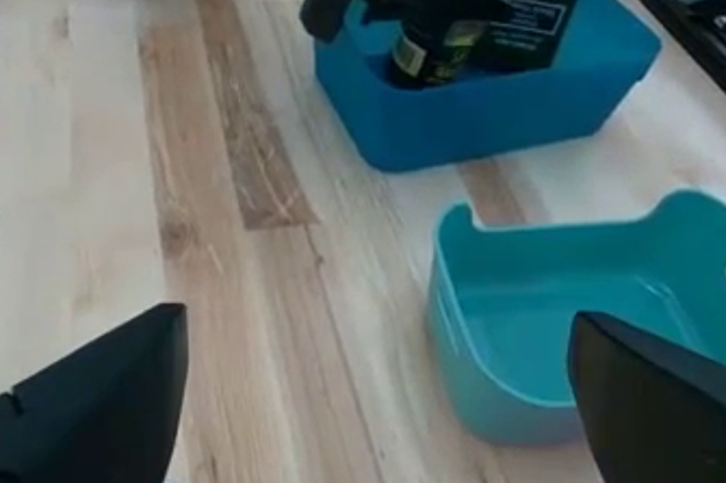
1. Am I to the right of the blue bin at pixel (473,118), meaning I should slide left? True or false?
False.
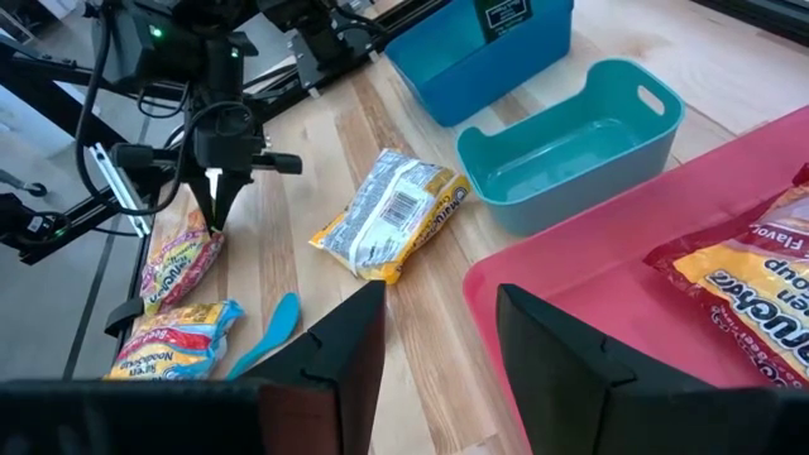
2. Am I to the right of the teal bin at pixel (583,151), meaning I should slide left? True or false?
False.
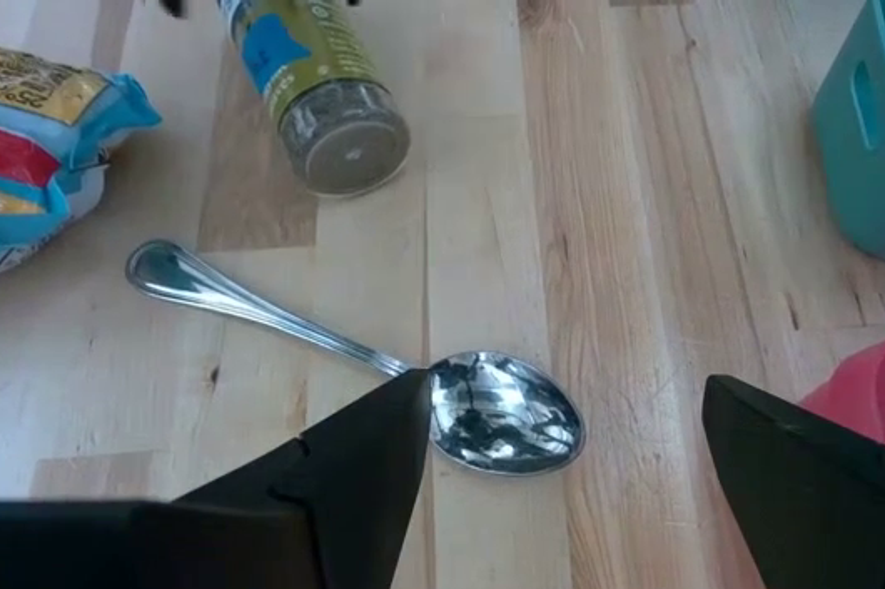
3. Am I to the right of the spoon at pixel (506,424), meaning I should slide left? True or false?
True.
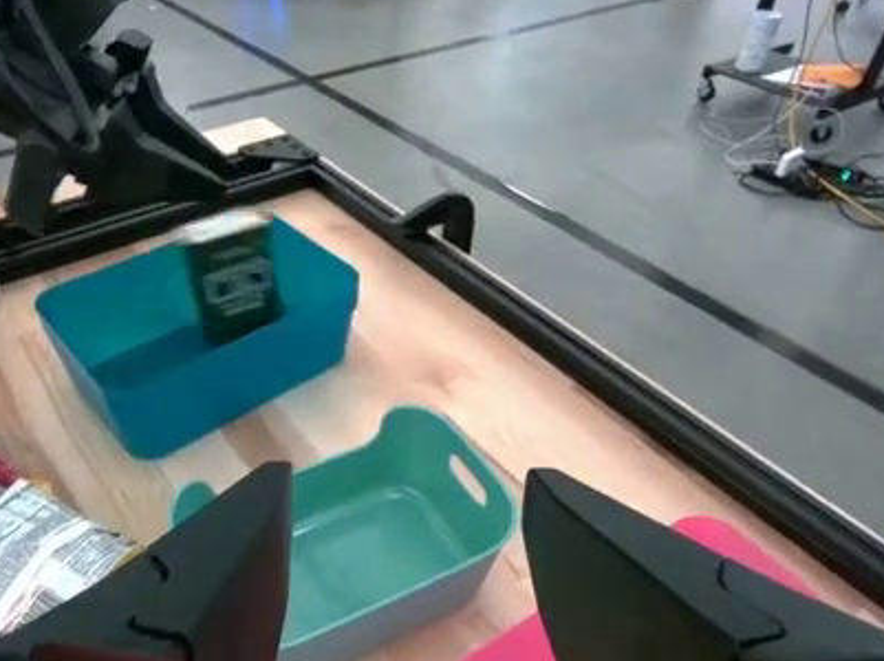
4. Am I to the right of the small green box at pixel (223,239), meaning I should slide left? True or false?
True.
